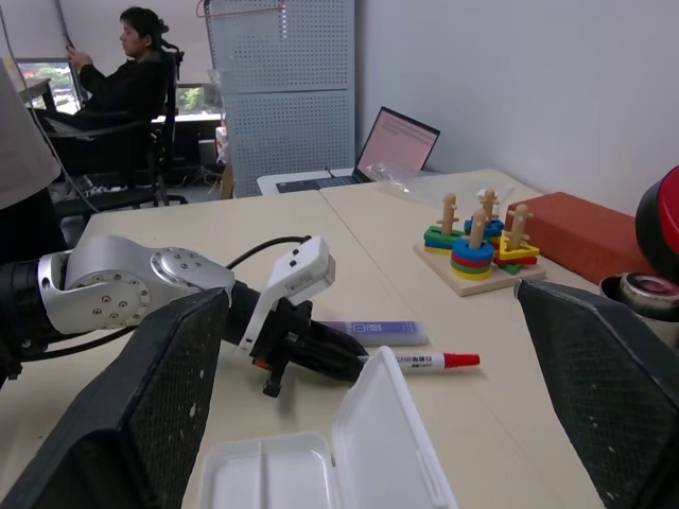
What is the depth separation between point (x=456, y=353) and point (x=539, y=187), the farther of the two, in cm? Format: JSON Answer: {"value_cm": 41.5}
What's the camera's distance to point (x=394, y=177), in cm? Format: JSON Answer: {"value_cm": 78.7}
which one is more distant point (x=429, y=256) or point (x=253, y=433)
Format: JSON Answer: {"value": "point (x=429, y=256)"}
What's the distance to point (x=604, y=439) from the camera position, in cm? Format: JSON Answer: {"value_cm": 7.1}
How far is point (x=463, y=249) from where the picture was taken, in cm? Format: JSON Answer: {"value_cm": 50.5}
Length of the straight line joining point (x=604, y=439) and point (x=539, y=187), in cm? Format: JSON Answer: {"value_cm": 84.7}
